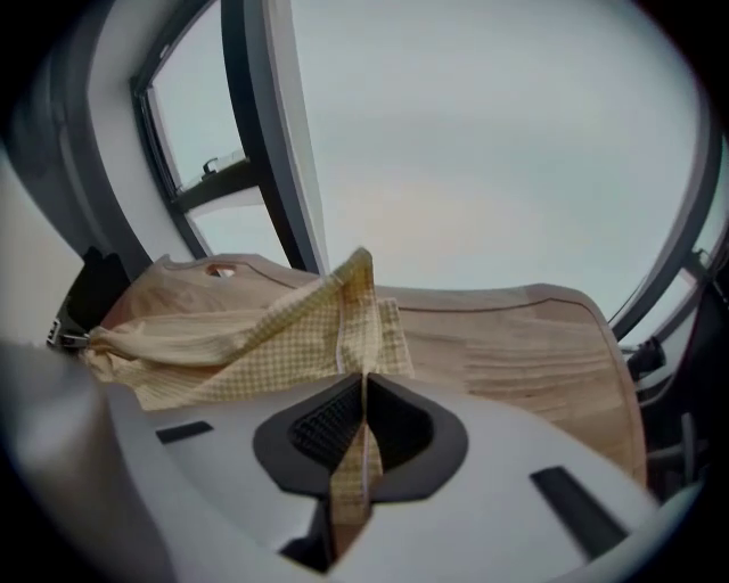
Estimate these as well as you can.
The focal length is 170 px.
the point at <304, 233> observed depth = 0.590 m
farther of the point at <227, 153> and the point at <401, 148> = the point at <227, 153>
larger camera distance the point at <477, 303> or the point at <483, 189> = the point at <483, 189>
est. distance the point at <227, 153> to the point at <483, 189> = 0.918 m
